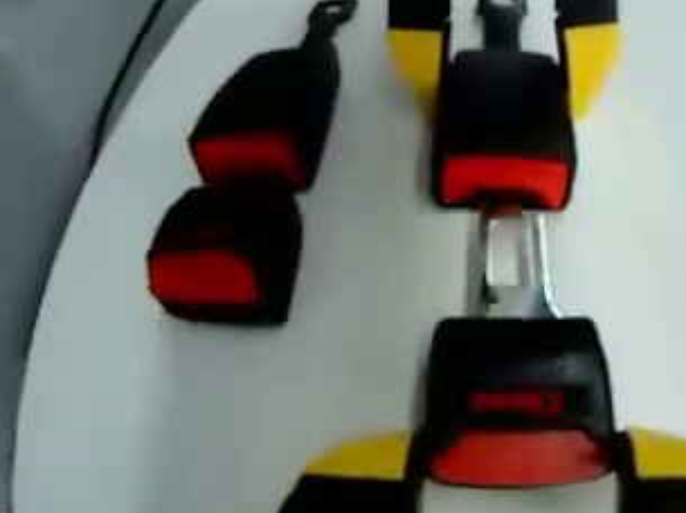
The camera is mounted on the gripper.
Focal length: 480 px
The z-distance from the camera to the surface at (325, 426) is 5.6 inches.
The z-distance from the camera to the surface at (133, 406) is 6.4 inches.
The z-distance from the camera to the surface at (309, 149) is 6.9 inches.
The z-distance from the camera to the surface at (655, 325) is 5.1 inches.
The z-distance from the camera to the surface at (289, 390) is 6.0 inches.
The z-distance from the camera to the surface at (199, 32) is 11.5 inches.
